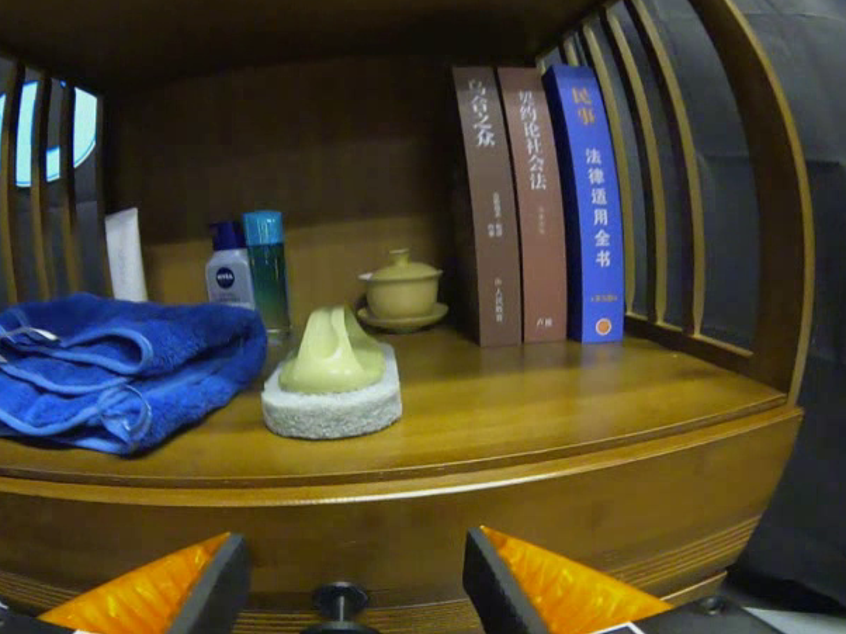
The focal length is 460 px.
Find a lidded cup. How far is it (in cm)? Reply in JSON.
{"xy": [404, 291], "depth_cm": 41.3}
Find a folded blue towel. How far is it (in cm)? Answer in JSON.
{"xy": [106, 371], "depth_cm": 23.1}
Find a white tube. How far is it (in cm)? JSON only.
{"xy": [127, 252], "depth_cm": 42.0}
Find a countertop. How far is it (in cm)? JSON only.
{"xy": [541, 406], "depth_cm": 22.8}
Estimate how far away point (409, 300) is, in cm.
41.6
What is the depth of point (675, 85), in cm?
22.0
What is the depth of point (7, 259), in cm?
28.9
